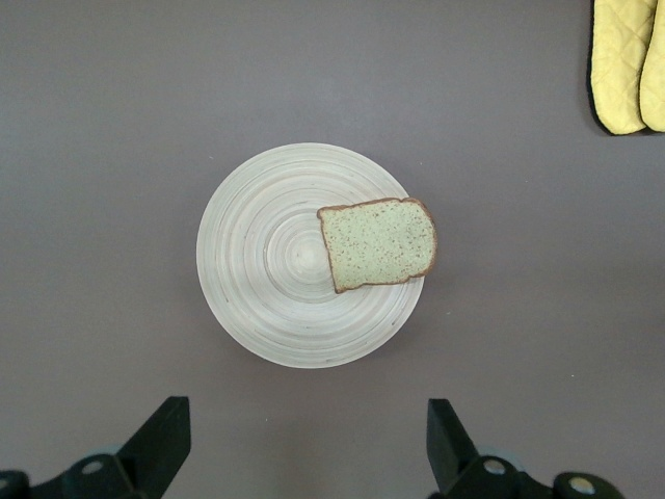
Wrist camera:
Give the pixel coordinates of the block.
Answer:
Not in the image
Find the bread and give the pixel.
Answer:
(378, 242)
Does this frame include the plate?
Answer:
Yes
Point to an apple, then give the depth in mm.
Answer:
Apple not visible
